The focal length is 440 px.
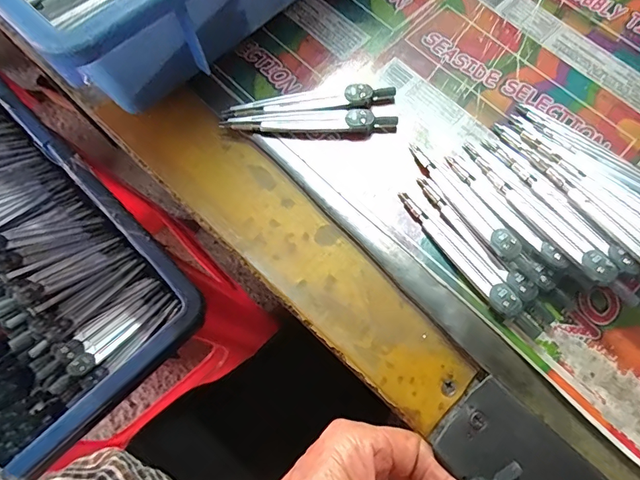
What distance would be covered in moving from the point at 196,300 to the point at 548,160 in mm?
276

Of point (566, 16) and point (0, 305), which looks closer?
point (566, 16)

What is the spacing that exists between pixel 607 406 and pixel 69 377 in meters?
0.37

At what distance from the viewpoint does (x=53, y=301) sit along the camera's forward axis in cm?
38.1

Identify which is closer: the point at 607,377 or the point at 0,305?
the point at 607,377

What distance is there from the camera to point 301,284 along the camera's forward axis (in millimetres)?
259

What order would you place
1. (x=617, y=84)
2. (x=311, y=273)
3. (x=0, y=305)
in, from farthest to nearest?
(x=0, y=305) → (x=617, y=84) → (x=311, y=273)

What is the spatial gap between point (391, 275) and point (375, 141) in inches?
3.83

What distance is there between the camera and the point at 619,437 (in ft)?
0.70

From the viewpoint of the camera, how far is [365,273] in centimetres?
25.9

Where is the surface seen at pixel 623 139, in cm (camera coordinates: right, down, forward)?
(20.2, -6.7, 27.6)

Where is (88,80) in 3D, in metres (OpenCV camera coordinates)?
(-0.141, -0.098, 0.290)

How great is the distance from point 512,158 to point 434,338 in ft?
0.40

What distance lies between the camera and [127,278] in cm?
41.5

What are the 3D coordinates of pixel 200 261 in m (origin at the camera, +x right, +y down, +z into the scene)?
(-0.248, 0.045, 0.970)

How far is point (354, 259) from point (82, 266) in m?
0.27

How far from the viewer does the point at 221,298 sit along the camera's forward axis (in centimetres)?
70.8

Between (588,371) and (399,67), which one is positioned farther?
(399,67)

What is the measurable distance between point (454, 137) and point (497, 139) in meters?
0.03

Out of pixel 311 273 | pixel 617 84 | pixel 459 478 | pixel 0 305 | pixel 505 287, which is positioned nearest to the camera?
pixel 459 478

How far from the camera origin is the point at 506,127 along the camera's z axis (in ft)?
0.92

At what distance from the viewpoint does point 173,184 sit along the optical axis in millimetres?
292

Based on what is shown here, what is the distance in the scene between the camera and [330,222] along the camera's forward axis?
0.891 feet
